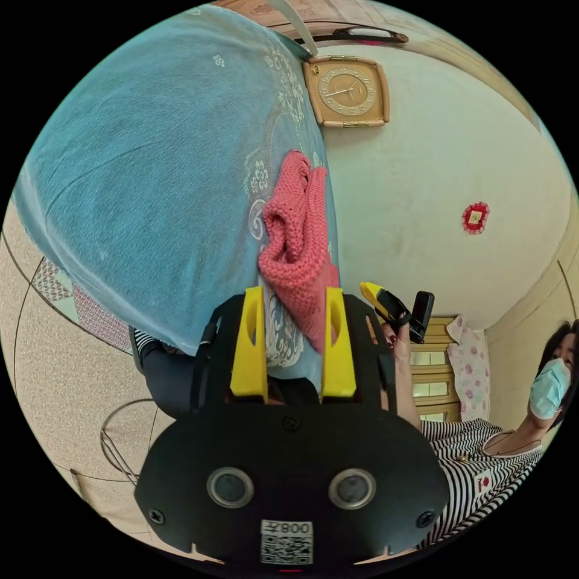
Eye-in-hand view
<question>If I'm looking through this camera, how far away is the surface at x=262, y=210? Tell me briefly.</question>
<answer>Estimated at 0.205 meters.</answer>
<question>If I'm looking through this camera, how far away is the surface at x=160, y=291? Tell me briefly.</question>
<answer>Estimated at 0.096 meters.</answer>
<question>If I'm looking through this camera, how far away is the surface at x=427, y=337? Tell me briefly.</question>
<answer>Estimated at 1.679 meters.</answer>
<question>If I'm looking through this camera, how far away is the surface at x=374, y=215? Tell me briefly.</question>
<answer>Estimated at 1.020 meters.</answer>
